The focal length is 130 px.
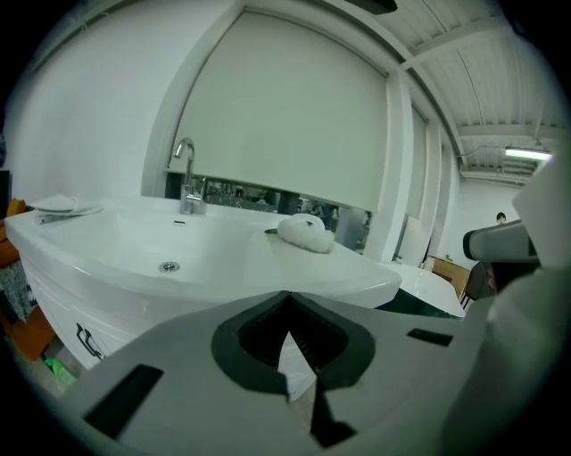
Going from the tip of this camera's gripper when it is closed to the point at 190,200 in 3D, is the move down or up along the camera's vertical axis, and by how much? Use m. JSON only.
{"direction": "up", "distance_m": 0.154}

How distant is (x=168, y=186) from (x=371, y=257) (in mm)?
1594

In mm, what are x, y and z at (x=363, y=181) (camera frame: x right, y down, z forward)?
(582, -363, 929)

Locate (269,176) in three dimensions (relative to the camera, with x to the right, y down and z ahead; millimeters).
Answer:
(-98, -286, 717)

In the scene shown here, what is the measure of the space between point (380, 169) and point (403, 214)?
44.7 cm

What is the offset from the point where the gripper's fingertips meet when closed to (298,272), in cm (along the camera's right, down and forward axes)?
(1.0, 2.1, 10.9)

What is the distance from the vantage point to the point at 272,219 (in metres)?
0.563

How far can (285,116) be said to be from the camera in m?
0.653

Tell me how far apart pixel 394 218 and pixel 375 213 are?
173 mm

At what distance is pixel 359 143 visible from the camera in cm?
84.3

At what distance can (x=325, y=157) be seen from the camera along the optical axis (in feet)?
2.590

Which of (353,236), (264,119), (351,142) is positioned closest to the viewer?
(264,119)

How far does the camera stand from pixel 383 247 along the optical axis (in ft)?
3.287

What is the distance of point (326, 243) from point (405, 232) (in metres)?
2.020

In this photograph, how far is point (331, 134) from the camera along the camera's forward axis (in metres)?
0.762

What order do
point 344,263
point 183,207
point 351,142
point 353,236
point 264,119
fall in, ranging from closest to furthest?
point 344,263
point 183,207
point 264,119
point 351,142
point 353,236

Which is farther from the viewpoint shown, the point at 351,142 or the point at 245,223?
the point at 351,142

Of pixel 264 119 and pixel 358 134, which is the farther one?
pixel 358 134

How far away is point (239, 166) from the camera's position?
2.155 feet

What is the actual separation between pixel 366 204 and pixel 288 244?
91.3 centimetres

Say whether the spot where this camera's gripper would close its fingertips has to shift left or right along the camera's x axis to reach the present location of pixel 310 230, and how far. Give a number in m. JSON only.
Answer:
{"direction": "right", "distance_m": 0.052}

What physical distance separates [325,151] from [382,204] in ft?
2.269

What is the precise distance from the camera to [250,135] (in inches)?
24.85

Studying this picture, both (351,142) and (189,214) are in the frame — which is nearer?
(189,214)

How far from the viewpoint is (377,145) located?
901 millimetres

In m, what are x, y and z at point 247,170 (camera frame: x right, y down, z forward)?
(-0.214, -0.309, 0.674)

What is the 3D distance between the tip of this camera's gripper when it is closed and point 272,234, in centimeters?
32.2
